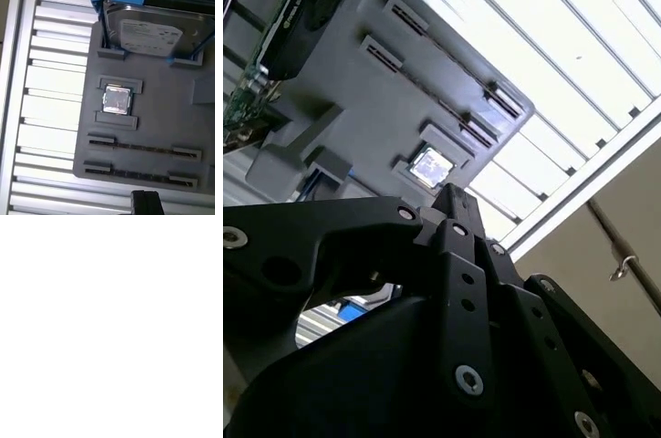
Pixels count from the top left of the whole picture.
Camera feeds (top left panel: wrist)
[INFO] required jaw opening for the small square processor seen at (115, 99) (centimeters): 3.5
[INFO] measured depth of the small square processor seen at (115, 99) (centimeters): 35.7
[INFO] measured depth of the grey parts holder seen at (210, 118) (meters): 0.369
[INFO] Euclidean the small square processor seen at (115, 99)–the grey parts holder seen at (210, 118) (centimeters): 12.6
